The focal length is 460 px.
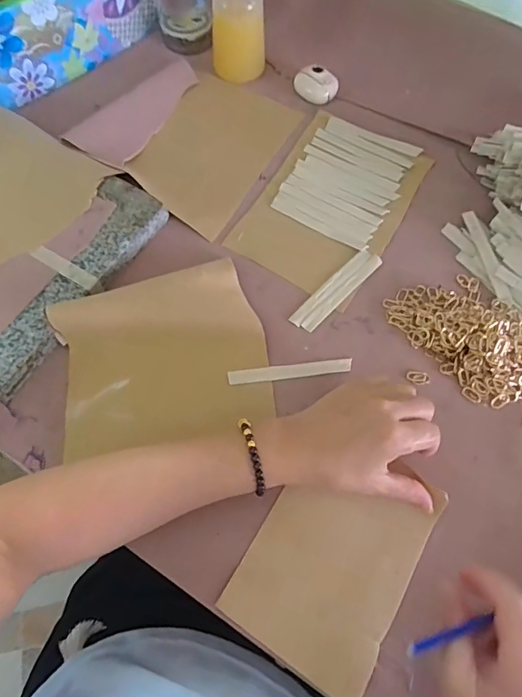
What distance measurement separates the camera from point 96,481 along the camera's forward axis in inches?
12.11

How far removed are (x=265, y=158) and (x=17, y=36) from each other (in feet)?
0.971

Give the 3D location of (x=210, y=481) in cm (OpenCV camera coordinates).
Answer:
(-3.6, 9.7, 33.1)

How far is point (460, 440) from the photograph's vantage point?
410 mm

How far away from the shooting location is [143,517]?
12.68 inches

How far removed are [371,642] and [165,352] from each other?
0.286 meters

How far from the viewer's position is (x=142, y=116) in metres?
0.543

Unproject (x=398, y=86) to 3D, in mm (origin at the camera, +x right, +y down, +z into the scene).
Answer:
(179, -341, 595)

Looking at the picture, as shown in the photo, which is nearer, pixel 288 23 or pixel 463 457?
pixel 463 457

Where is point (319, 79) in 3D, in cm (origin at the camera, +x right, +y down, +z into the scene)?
(7.2, -33.1, 56.2)

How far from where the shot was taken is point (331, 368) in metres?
0.431

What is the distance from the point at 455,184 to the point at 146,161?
0.352 meters

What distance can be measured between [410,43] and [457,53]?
59 mm

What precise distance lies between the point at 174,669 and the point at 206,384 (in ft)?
0.722

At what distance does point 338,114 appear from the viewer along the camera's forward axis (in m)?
0.559

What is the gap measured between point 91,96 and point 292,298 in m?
0.374

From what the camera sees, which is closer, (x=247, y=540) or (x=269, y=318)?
(x=247, y=540)

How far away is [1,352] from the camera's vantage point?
0.399 metres

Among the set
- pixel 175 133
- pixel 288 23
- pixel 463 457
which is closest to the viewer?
pixel 463 457

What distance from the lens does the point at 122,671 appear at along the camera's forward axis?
348 millimetres

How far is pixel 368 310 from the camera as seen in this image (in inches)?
17.95

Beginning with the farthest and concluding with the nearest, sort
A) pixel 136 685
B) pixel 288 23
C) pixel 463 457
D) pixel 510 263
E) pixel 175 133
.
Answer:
pixel 288 23
pixel 175 133
pixel 510 263
pixel 463 457
pixel 136 685
